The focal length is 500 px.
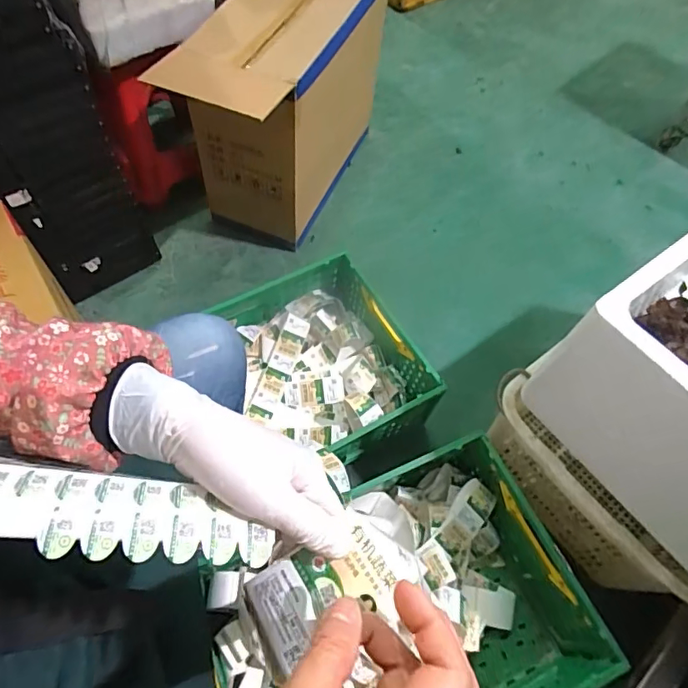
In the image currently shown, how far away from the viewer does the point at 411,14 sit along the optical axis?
1968 mm

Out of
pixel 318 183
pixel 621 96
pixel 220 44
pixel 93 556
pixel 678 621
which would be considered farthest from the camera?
pixel 621 96

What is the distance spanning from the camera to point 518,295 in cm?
136.5

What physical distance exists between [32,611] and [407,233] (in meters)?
1.274

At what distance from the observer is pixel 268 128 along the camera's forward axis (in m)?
1.045

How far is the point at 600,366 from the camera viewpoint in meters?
0.878

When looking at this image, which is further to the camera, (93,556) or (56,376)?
(56,376)

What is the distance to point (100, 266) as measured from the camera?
1209mm

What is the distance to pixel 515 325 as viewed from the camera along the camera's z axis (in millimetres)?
1310

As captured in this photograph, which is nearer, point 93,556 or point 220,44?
point 93,556

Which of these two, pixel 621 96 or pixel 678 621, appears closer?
pixel 678 621

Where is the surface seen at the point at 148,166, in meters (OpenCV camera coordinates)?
(-0.575, -0.524, 1.358)

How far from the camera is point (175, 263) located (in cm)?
136.1

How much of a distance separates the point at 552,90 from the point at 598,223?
1.987 feet

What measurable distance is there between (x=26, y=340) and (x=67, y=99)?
0.790 meters

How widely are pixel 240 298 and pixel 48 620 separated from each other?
781mm

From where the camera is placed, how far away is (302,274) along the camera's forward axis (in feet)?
3.677

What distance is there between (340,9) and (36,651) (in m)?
1.183

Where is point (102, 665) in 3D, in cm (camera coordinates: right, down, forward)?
(-20.9, 27.1, 43.8)

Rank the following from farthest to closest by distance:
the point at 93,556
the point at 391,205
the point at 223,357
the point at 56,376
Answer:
the point at 391,205 > the point at 223,357 > the point at 56,376 > the point at 93,556

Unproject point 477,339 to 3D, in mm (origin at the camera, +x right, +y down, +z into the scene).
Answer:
(331, -21, 1305)

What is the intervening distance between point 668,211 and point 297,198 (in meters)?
1.140

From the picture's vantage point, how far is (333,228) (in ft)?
4.593
